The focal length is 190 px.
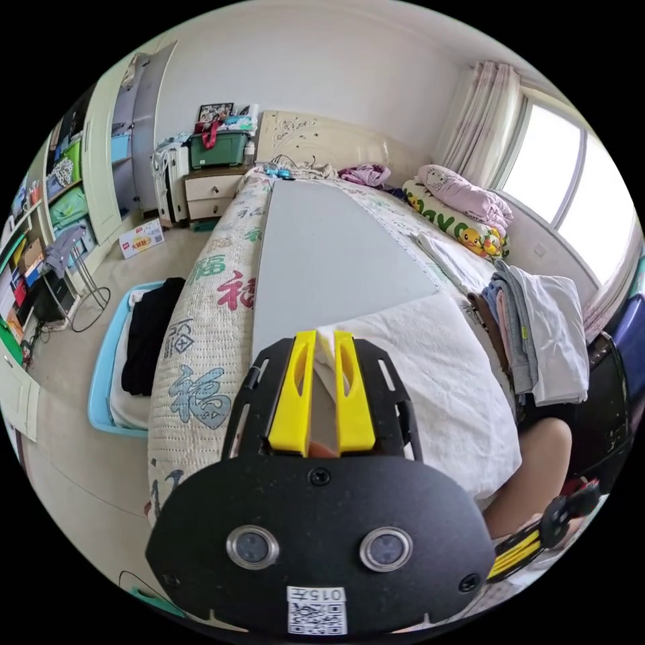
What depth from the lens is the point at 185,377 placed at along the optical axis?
0.710 feet

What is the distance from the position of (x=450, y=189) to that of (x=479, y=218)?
358 millimetres

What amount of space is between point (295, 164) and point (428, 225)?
1.272m

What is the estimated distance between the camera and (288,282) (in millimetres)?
366

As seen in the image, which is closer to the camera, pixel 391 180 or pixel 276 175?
pixel 276 175

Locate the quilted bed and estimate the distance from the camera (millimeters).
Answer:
[201, 323], 280 millimeters

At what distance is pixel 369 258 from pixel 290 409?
51.7 cm

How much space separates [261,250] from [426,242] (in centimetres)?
67.1

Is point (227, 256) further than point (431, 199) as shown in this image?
No

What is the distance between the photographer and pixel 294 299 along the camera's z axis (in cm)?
34.0

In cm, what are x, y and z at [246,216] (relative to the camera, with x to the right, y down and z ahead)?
(-30.2, -43.3, 61.2)

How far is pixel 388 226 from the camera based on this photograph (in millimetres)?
785

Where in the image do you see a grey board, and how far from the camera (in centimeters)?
(329, 254), 47.1 centimeters

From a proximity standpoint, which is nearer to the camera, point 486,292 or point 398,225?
point 486,292

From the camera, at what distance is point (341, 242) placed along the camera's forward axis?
539mm

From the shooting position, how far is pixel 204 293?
1.060ft

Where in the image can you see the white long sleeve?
[430, 390]

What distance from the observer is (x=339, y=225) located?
2.072ft

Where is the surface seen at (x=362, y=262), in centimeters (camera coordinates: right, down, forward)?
(9.9, -17.9, 48.3)

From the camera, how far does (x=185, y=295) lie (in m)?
0.325
